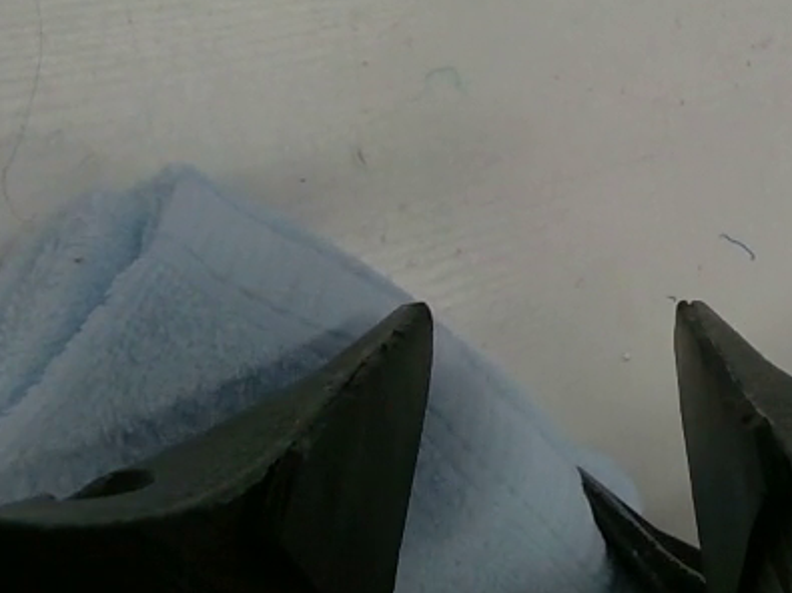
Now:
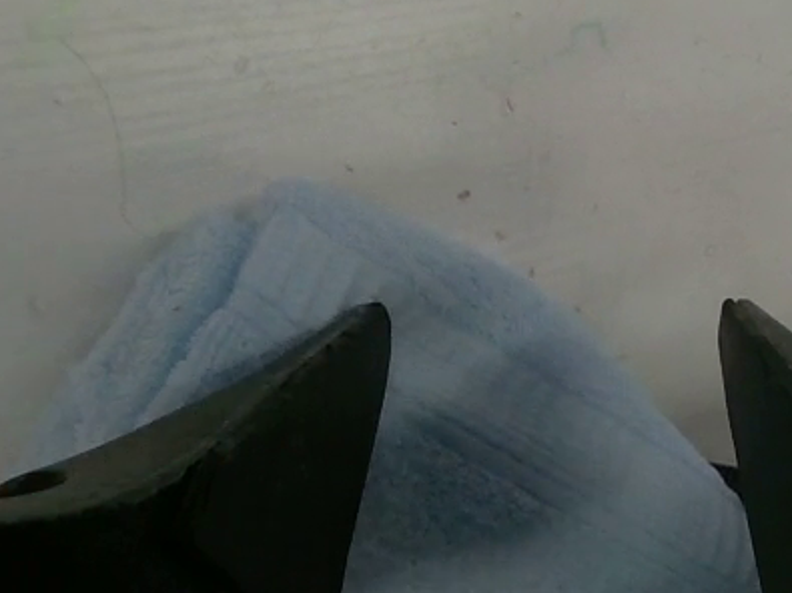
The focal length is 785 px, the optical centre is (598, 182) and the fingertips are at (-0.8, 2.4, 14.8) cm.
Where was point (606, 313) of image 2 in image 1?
[487, 345]
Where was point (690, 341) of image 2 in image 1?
[567, 373]
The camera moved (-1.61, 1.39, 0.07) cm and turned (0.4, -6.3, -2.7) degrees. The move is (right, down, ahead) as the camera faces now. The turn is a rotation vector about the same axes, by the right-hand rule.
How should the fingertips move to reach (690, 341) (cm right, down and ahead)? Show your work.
Match in image 1: (567, 373)
Lens distortion: small
Without the rotation = (567, 373) rotated by (-0.4, 6.3, 2.7) degrees = (644, 379)
Parallax in x = 644 - 690 = -46 px
Pixels from centre = 644 - 598 = 46 px
Depth = (focal length * move right - pixels from centre * move ahead) / parallax = (785 * (-1.61) - 46 * 0.07) / (-46) = (-1263.85 - 3.22) / (-46) = -1267.07 / (-46) = 27.5 cm
Right of the camera = (x - centre x) * depth / focal length = (690 - 598) * 27.5 / 785 = 3.2 cm
Down from the camera = (y - centre y) * depth / focal length = (341 - 182) * 27.5 / 785 = 5.6 cm
Offset = (right, down, depth) - fingertips = (3.2, 5.6, 27.5) - (-0.8, 2.4, 14.8) = (4.0, 3.2, 12.7) cm
Between the fingers? no
